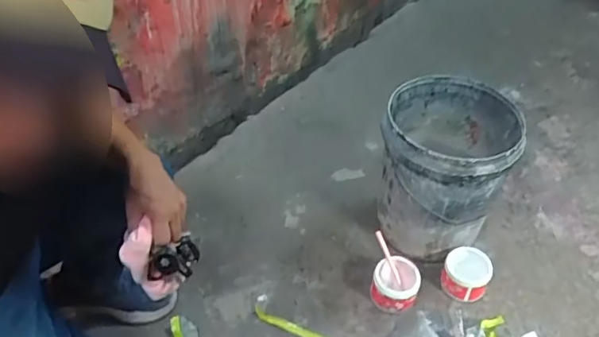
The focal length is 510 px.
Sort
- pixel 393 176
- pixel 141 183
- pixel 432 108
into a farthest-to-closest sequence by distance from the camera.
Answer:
pixel 432 108 > pixel 393 176 > pixel 141 183

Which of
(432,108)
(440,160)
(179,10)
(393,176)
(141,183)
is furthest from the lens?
(179,10)

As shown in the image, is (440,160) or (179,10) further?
(179,10)

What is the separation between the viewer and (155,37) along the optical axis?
1571 millimetres

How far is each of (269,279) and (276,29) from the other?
104.8cm

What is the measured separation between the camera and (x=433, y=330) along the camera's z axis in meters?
1.076

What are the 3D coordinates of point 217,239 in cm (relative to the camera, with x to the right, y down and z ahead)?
(-22.0, 19.0, 137.8)

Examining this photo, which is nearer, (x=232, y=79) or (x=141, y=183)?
(x=141, y=183)

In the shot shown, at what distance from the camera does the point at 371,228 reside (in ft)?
4.636

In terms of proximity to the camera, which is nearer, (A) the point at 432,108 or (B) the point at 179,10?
(A) the point at 432,108

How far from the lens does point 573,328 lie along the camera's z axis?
1201 mm

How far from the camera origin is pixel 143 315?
119.0cm

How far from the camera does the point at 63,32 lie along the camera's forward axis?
0.486 m

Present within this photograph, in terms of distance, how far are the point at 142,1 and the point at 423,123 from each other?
841mm

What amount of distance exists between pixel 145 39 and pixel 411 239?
0.971m

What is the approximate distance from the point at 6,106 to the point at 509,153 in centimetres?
92.9

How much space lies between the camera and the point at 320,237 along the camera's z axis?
1.367m

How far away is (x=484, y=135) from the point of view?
1242mm

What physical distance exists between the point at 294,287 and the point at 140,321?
14.45 inches

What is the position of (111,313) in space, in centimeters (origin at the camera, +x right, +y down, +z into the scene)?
(-43.1, 33.2, 117.9)

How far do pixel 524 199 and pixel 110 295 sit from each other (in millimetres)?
1146

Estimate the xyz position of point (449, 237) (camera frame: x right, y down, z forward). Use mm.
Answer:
(367, 168, 1260)

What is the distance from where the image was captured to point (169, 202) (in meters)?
0.797
